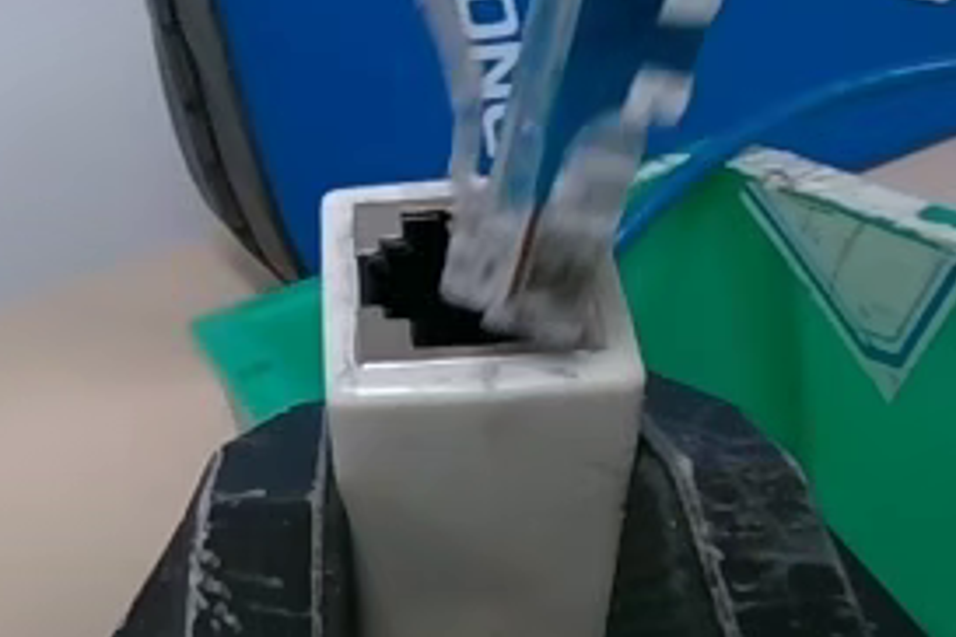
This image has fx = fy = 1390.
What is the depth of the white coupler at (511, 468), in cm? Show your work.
True size ≈ 1.6 cm
Endpoints: (338, 476), (629, 464)
Apparent size = √((629 - 338)² + (476 - 464)²) = 291 px
Depth = focal length × true size / apparent size = 1390 × 1.6 / 291 = 7.6 cm
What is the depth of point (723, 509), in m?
0.072
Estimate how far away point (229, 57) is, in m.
0.386
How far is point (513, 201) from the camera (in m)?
0.071
